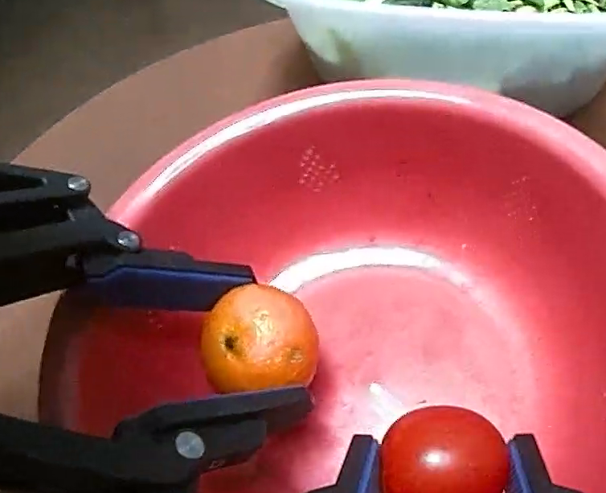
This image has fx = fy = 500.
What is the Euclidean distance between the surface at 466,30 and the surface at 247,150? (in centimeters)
around 9.1 cm

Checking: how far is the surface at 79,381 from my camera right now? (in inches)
around 5.3 in

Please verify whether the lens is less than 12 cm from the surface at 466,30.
no

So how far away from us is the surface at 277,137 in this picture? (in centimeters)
around 18.5 cm

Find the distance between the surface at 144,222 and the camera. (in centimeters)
around 17.0 cm

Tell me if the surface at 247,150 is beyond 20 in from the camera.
no

